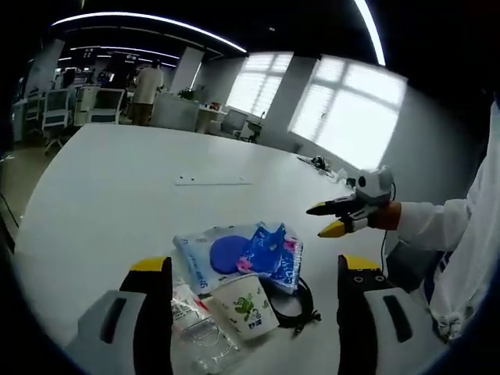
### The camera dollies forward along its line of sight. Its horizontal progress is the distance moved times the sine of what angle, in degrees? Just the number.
65

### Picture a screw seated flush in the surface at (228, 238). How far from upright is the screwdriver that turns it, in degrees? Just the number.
2

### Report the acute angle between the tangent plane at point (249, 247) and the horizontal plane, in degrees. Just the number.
33

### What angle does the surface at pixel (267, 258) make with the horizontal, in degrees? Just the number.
35

